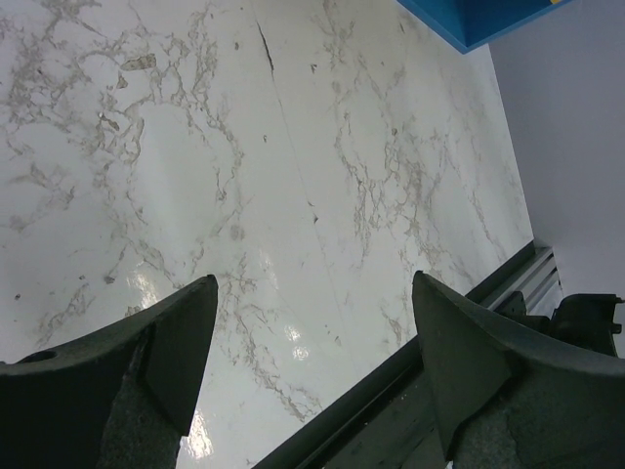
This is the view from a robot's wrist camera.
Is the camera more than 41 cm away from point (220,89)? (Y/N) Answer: N
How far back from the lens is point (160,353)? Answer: Roughly 9.6 cm from the viewpoint.
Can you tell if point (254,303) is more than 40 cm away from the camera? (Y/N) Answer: N
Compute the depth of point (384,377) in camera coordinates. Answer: Estimated at 39.9 cm.
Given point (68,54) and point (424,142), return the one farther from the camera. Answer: Point (424,142).
